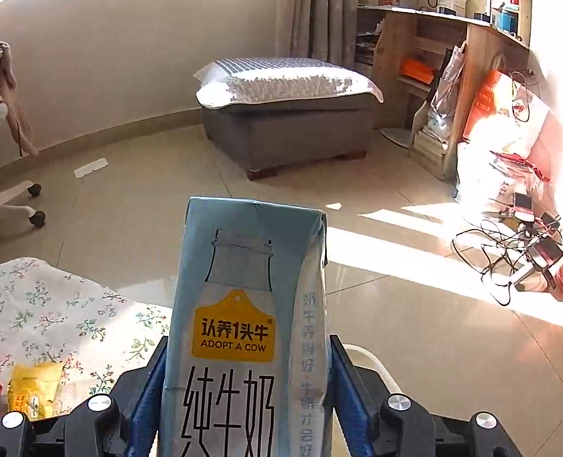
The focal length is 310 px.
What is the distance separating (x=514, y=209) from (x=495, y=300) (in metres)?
0.41

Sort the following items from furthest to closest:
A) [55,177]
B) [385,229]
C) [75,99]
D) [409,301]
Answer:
[75,99] > [55,177] > [385,229] > [409,301]

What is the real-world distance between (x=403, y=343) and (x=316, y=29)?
4.895 ft

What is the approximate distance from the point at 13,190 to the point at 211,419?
1.48 meters

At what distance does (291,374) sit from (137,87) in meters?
1.74

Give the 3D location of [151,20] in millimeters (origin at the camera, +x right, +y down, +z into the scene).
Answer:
(-618, -1097, 1236)

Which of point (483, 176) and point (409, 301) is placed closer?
point (409, 301)

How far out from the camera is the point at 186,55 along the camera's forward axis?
4.659ft

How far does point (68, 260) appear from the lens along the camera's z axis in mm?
769

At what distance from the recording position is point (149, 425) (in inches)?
2.70

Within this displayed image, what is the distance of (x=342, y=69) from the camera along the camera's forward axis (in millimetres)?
1052

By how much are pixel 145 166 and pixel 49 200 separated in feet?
1.49

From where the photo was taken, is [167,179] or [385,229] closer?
[385,229]

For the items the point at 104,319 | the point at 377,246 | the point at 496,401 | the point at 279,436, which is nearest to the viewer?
the point at 279,436

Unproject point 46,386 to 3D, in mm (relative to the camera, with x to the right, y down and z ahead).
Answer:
(-238, 155, 220)

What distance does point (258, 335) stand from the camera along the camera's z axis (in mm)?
89

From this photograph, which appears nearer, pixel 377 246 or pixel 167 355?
pixel 167 355

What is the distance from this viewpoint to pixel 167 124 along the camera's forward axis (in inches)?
62.36

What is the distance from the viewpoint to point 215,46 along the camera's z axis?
1.44 meters

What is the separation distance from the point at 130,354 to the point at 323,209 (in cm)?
78.0

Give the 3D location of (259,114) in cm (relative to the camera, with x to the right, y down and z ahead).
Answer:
(-6.5, -37.5, 97.6)

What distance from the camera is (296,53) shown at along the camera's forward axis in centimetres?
144.4

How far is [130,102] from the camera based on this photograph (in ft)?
4.78
